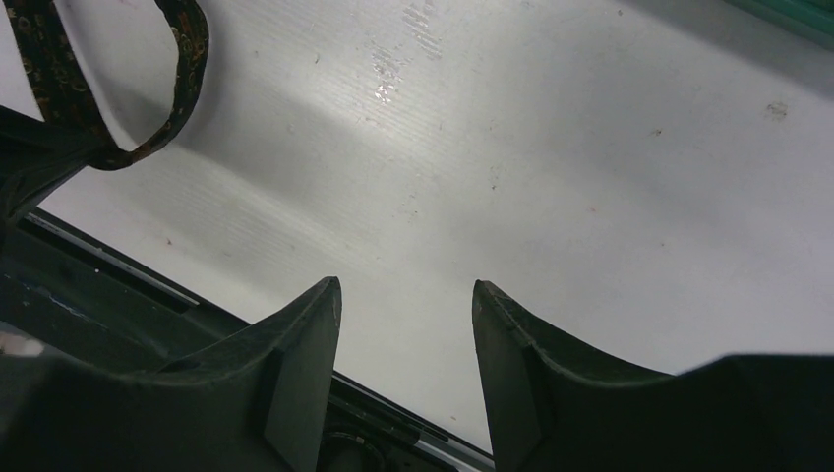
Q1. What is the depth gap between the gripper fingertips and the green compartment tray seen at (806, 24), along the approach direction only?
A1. about 111 millimeters

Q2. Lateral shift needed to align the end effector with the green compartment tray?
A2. right: 178 millimeters

